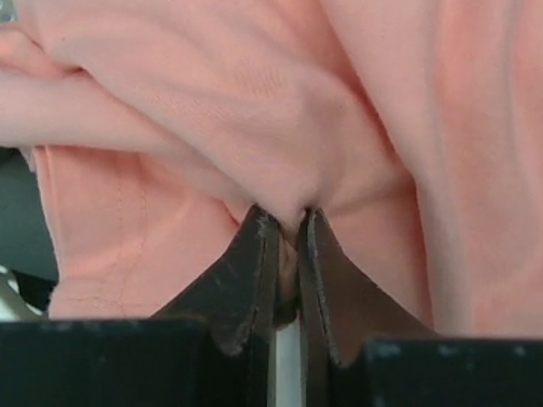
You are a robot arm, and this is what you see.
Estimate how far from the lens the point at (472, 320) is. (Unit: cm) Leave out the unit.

12.9

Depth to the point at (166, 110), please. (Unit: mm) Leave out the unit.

130

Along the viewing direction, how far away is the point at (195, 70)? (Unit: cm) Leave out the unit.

13.0

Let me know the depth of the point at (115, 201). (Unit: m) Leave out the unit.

0.154

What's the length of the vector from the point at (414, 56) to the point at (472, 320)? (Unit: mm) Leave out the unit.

58

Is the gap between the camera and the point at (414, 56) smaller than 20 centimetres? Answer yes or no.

Yes

